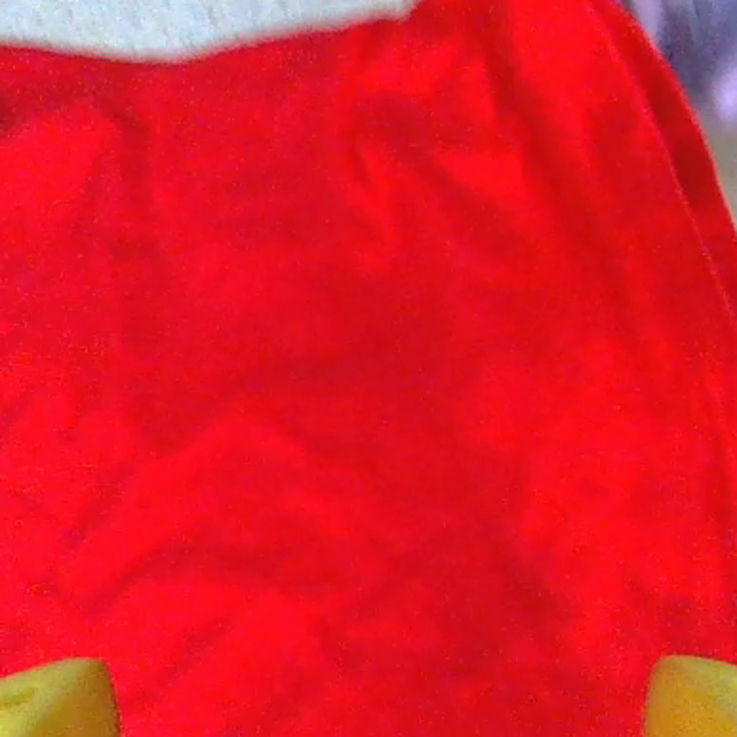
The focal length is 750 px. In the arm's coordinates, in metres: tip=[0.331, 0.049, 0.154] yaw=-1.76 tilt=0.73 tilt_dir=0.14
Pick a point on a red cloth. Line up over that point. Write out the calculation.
Red cloth: pixel (303, 379)
Spot straight below the gripper: (507, 635)
Offset right in the image ~ -0.063 m
Offset up in the image ~ 0.083 m
Image right, in the arm's axes = (cos(yaw), sin(yaw)) = (cos(-1.76), sin(-1.76)) = (-0.188, -0.982)
Image up, in the arm's axes = (-sin(yaw), cos(yaw)) = (0.982, -0.188)
Move = offset right * image right + offset up * image up = -0.063 * (-0.188, -0.982) + 0.083 * (0.982, -0.188) = (0.093, 0.046) m
New position = tip + move = (0.331, 0.049) + (0.093, 0.046) = (0.424, 0.095) m
Length of the move = sqrt(0.093**2 + 0.046**2) = 0.104 m
Lined up before the move (within 0.02 m)? 0.104 >= 0.02, so no
